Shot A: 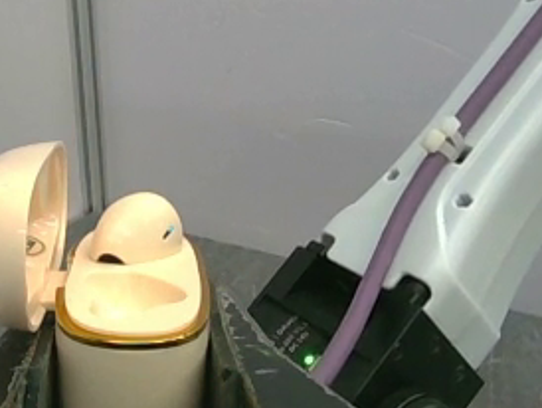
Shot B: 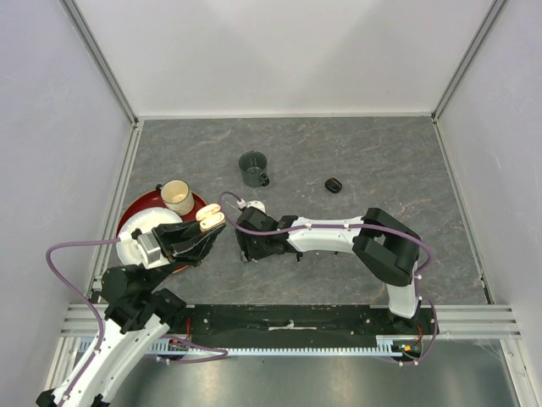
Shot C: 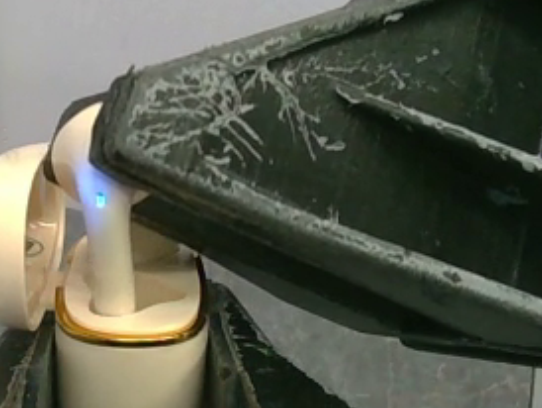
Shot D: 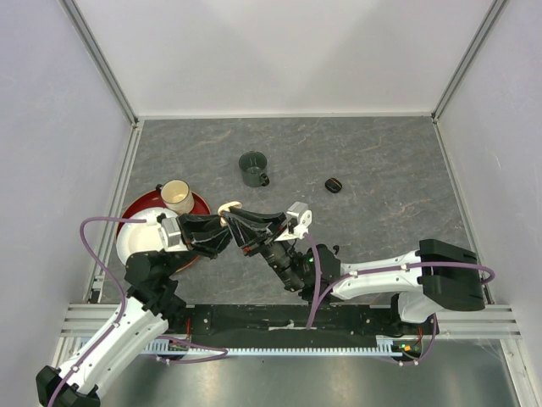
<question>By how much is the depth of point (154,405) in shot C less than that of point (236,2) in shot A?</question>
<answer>83.8 centimeters</answer>
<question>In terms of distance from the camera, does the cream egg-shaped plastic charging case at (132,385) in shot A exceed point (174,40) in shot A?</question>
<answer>no</answer>
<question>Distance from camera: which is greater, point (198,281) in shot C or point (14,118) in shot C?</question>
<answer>point (14,118) in shot C</answer>
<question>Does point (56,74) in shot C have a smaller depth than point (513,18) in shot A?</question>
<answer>no</answer>
